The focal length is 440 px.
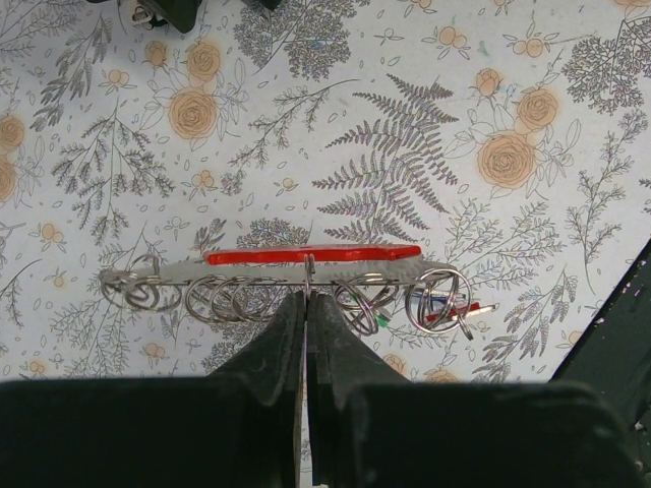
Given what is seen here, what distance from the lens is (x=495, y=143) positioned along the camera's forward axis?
316 mm

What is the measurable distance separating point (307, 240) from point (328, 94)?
0.362 feet

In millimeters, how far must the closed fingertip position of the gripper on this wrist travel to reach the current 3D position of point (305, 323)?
35

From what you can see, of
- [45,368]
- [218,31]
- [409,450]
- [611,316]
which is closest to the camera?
[409,450]

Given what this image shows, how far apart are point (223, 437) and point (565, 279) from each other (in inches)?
13.20

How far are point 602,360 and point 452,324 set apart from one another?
10.9 cm

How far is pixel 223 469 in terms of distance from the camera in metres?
0.032

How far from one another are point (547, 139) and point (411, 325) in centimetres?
16.5

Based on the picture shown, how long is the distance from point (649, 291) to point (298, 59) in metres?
0.303

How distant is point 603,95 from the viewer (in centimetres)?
30.6

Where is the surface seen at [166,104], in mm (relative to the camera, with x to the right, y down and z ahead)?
(-125, -110, 341)

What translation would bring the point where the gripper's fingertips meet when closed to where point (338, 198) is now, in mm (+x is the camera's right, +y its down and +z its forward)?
(14, -54, 181)

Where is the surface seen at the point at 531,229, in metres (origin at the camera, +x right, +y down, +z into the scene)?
(0.148, -0.011, 0.316)

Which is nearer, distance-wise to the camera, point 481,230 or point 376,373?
point 376,373

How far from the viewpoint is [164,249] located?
1.138ft

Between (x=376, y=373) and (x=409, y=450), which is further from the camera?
(x=376, y=373)

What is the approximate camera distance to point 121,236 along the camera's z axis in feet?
1.150

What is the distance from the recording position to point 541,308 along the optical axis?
31.8 cm

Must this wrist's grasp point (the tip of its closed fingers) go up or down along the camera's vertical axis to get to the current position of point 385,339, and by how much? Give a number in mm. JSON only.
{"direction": "down", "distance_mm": 52}

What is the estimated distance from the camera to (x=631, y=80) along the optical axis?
30.4cm

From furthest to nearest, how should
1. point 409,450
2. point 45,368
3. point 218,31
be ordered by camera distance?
point 45,368, point 218,31, point 409,450

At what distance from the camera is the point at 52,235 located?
35.7 cm

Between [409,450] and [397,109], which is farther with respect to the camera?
[397,109]

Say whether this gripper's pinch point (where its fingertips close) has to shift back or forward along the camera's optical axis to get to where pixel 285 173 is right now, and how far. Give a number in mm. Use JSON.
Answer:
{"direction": "forward", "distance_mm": 184}

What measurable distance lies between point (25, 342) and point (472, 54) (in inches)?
16.75

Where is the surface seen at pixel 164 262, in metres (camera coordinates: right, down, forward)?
(-0.130, 0.015, 0.349)

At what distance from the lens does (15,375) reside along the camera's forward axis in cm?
36.7
